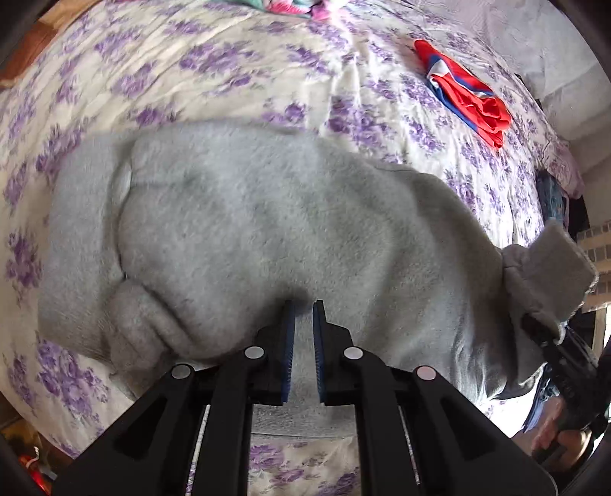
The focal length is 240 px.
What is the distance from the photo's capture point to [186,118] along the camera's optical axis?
5.40 inches

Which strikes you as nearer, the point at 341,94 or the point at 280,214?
the point at 280,214

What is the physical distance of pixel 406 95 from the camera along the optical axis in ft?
0.781

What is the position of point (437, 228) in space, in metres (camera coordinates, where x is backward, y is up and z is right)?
(-0.174, 0.018, 0.113)

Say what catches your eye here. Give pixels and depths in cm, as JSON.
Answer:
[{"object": "grey fleece pants", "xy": [248, 229], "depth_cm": 11.7}, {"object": "flowered bedspread", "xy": [267, 69], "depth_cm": 16.5}]

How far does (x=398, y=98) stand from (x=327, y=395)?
306 millimetres

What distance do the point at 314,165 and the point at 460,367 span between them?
215mm

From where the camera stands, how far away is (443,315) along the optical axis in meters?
0.165

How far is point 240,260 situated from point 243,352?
2.03 inches

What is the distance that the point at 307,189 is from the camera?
5.27 inches

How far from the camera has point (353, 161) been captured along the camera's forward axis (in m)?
0.153

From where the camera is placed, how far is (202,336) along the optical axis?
106mm

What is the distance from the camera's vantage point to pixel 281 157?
127 millimetres

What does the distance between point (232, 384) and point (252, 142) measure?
0.395ft

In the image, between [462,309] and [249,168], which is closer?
[249,168]

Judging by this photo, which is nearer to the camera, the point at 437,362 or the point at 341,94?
the point at 437,362

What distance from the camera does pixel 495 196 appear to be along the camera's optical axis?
265 millimetres

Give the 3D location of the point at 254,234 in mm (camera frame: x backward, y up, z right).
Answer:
(-119, 8, -25)
